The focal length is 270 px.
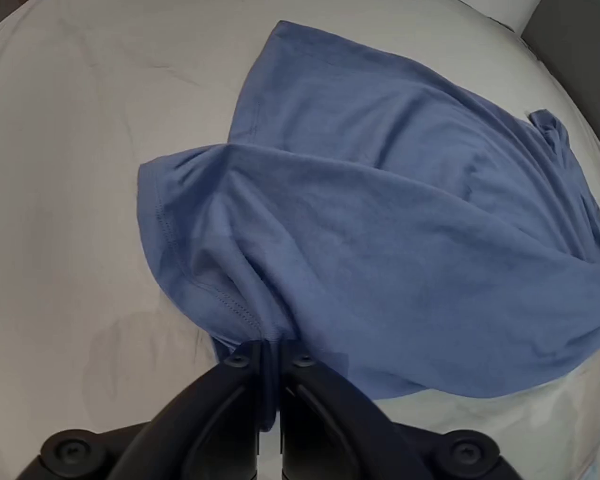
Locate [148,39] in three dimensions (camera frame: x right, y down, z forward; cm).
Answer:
(-17.4, -24.0, 22.5)

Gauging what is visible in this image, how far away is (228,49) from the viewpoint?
0.234m

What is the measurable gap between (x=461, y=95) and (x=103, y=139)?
0.358 metres

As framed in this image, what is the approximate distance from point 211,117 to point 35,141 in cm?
17.4

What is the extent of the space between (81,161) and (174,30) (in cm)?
21.5

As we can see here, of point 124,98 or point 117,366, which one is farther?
point 124,98

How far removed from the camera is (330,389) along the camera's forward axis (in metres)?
0.073

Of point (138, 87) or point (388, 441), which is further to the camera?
point (138, 87)

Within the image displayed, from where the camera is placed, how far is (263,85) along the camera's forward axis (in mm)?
204

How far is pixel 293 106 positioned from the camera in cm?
20.2

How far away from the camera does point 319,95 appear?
21.1 cm

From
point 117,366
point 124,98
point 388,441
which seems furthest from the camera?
point 124,98

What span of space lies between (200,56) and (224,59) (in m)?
0.027

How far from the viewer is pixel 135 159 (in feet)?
0.547

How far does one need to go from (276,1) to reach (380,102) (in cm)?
28.3

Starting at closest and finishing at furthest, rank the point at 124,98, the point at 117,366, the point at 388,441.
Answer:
the point at 388,441
the point at 117,366
the point at 124,98

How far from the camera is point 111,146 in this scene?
0.546ft

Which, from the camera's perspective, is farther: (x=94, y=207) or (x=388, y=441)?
(x=94, y=207)

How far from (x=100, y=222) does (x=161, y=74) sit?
16.2 cm

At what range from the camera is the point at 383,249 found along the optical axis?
17.4 cm

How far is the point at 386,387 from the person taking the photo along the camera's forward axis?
149 mm

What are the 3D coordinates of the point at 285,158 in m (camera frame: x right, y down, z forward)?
(-0.009, -0.052, 0.169)

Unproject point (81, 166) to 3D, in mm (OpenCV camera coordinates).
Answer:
(-166, -55, 155)
